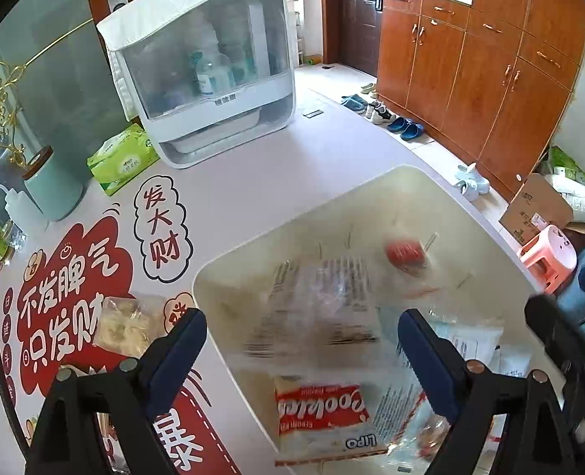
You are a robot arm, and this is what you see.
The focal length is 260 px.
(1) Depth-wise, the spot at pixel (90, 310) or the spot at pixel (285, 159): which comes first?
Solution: the spot at pixel (90, 310)
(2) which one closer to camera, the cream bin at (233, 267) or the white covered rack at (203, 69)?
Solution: the cream bin
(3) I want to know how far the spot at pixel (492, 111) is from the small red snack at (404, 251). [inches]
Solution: 56.4 in
